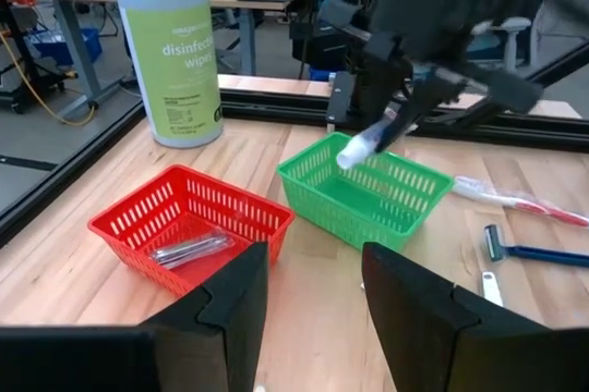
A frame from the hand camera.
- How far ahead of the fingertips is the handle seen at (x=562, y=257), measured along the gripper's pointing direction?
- around 0.208m
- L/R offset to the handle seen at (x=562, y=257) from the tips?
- right by 0.261m
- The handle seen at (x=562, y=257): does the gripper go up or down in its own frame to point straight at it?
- down
